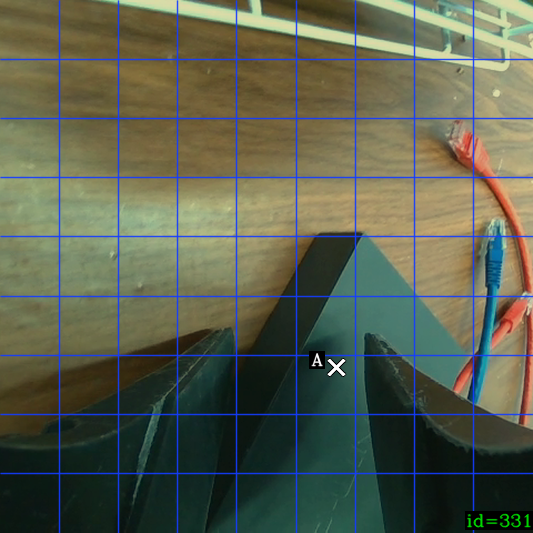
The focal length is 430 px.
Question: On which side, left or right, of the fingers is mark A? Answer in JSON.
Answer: {"answer": "right"}

